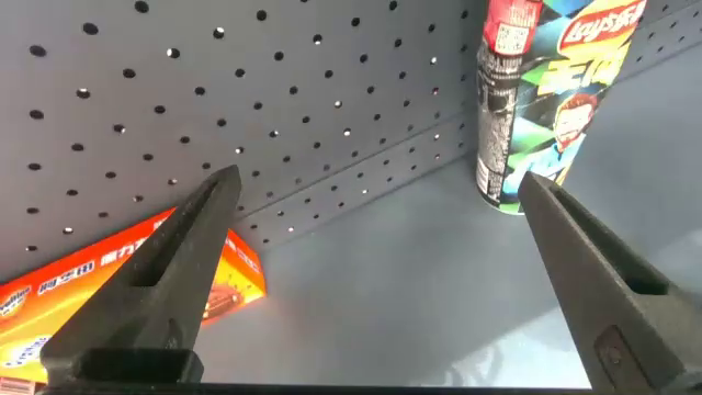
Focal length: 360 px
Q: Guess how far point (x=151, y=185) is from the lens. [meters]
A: 0.233 m.
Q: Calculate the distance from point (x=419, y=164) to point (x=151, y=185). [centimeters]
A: 21.7 cm.
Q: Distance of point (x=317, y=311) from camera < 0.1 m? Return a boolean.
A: False
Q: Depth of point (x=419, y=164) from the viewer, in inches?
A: 13.0 in.
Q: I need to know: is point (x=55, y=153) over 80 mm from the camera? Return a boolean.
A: True
